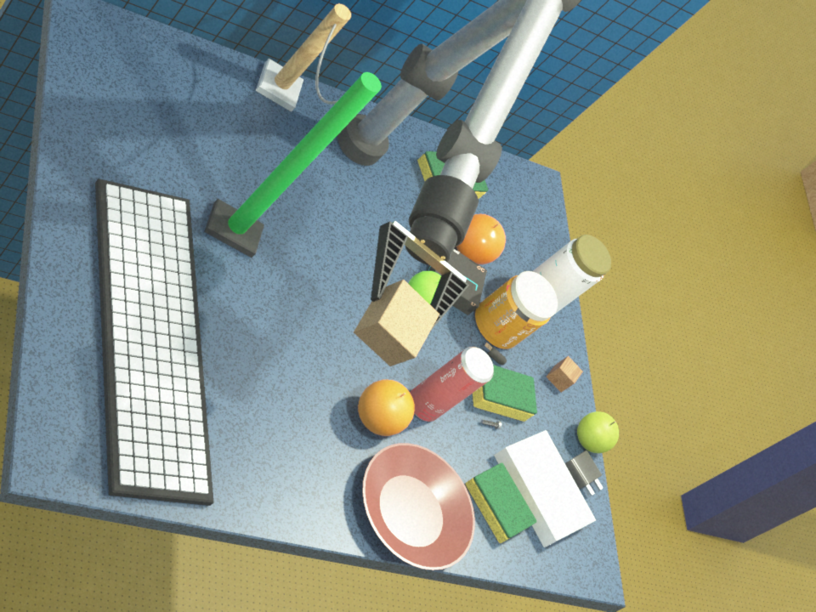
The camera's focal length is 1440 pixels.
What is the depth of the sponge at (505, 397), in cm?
214.4
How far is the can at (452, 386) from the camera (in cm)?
193.3
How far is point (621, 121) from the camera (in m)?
4.216
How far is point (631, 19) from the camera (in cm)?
225.9
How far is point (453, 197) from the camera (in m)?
1.742
